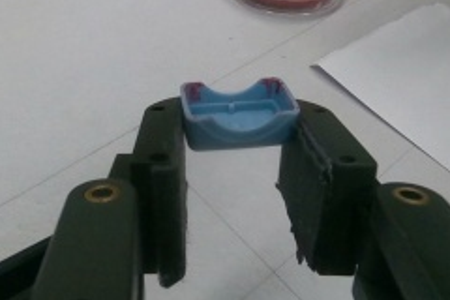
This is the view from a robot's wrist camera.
The small blue cap at x=237, y=115 length? Answer in millimeters. A rough figure will do. Digits only.
Answer: 30
How far away from the viewer does the small blue cap at x=237, y=115 sit? Answer in millimeters. A rough figure will do. Digits only.
Answer: 109
